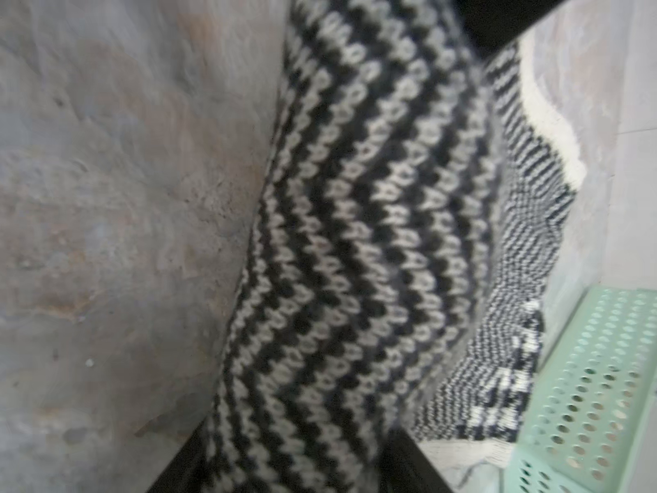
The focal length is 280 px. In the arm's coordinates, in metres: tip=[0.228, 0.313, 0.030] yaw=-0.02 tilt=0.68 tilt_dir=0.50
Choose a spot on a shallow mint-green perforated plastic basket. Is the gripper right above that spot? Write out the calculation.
Shallow mint-green perforated plastic basket: at (586, 416)
Where the gripper would land: (279, 386)
Offset right in the picture ≈ 0.326 m
Offset up in the picture ≈ -0.124 m
Picture right, in the arm's axes = (cos(yaw), sin(yaw)) = (cos(-0.02), sin(-0.02)) = (1.000, -0.020)
Picture up, in the arm's axes = (-sin(yaw), cos(yaw)) = (0.020, 1.000)
Move = offset right × picture right + offset up × picture up = 0.326 × (1.000, -0.020) + (-0.124) × (0.020, 1.000) = (0.324, -0.131) m
Target = tip + move = (0.228, 0.313) + (0.324, -0.131) = (0.552, 0.182) m
Distance to move = √(0.324² + (-0.131)²) = 0.349 m
Lined up (within 0.02 m)? 0.349 ≥ 0.02, so no
